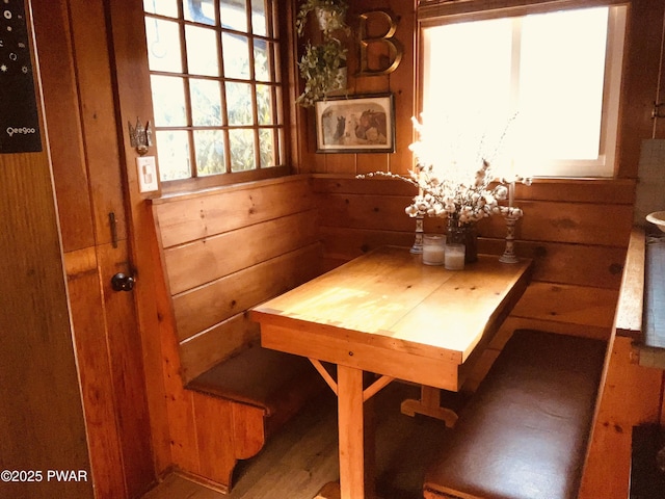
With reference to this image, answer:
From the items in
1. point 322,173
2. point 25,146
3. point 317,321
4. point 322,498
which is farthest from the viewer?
point 322,173

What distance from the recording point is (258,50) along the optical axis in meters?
2.68

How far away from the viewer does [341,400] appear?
5.78ft

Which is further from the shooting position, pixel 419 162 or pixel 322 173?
pixel 322 173

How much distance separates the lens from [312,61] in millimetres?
2695

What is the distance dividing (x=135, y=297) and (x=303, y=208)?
3.70 ft

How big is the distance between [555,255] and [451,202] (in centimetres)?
59

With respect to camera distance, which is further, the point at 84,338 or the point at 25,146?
the point at 84,338

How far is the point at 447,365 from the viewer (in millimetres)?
1490

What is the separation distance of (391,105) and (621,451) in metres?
1.98

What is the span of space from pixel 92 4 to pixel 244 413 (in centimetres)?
151

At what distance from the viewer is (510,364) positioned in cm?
214

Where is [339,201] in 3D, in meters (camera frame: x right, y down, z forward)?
(0.04, -0.26, 2.97)

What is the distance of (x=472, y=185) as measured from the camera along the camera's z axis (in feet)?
7.47

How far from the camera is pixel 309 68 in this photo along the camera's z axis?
271 centimetres

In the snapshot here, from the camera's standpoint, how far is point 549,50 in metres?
2.40

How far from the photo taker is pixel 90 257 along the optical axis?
1884mm

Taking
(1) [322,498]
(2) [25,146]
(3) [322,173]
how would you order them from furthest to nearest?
1. (3) [322,173]
2. (1) [322,498]
3. (2) [25,146]

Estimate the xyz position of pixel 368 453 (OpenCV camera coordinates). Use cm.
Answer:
(12, 69, 185)

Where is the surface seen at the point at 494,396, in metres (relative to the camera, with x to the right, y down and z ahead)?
(0.56, 0.51, 1.89)

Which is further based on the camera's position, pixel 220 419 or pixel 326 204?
pixel 326 204

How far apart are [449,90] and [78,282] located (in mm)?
1854

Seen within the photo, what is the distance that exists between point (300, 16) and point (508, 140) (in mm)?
1185
